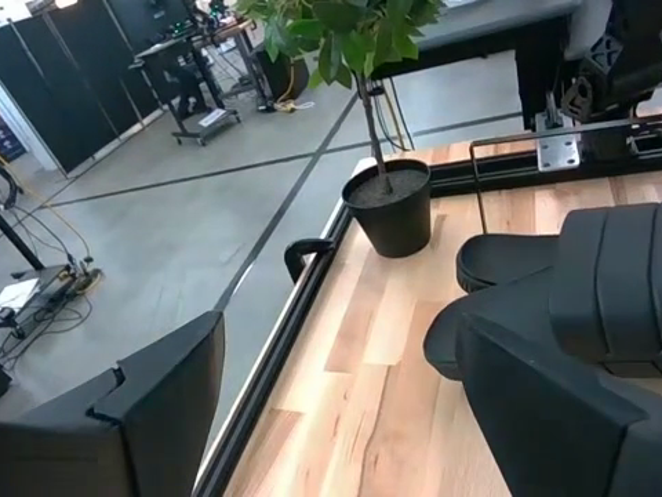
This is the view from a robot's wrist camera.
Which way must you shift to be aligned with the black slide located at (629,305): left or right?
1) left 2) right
2) right
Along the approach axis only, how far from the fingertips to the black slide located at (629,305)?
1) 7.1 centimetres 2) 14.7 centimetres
2) 14.7 centimetres
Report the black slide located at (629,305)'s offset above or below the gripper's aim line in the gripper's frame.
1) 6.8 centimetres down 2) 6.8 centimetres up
1) 6.8 centimetres down
